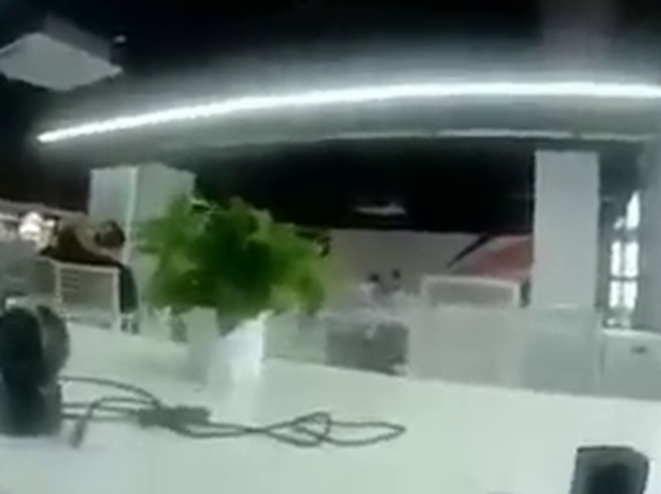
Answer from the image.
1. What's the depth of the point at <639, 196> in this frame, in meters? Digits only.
4.70
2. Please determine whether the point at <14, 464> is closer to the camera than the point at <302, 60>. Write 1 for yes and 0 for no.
1
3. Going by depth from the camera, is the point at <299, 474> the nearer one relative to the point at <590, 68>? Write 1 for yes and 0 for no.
1
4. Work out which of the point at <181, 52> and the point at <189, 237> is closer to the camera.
point at <189, 237>
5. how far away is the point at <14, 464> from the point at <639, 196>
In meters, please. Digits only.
5.46
